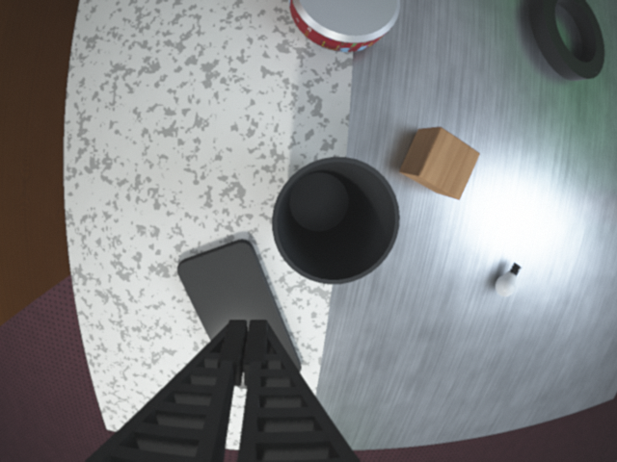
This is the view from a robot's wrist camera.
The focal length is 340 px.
Operator: what is distance of the bulb located at column 508, row 281 to the camera
Measure in centimetres.
Robot: 29.9 cm
Operator: closer one? the phone located at column 232, row 291 / the cube located at column 440, row 162
Robot: the cube
Operator: What's the distance from my viewpoint to the cup located at column 335, row 220? Measure in centimetres.
Robot: 27.7 cm
Operator: Could you work out the distance between the phone located at column 232, row 291 and the spot at column 483, row 417? Measure in centimetres.
Robot: 38.5 cm
Operator: the camera and the spot at column 142, row 76 less than 14 cm apart? Yes or no?
Robot: no
Operator: What is the distance between the camera and the spot at column 9, row 327? Measure in centimetres.
Robot: 101.7 cm
Operator: What's the depth of the spot at column 370, row 74 in this frame? Measure in centimetres.
Robot: 25.7 cm
